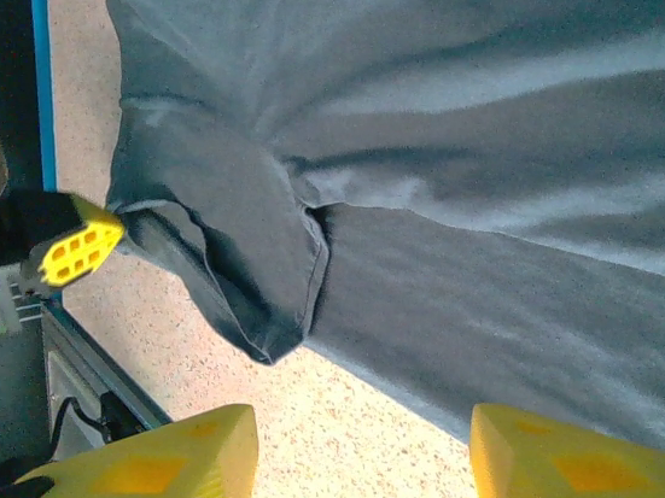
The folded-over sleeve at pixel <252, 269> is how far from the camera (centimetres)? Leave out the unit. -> 31.3
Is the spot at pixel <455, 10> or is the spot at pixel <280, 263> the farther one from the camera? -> spot at pixel <280, 263>
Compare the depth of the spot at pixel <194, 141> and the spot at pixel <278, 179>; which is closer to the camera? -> spot at pixel <278, 179>
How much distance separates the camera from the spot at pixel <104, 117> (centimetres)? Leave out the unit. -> 44.8
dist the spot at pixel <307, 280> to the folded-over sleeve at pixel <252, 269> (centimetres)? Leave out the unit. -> 5.0
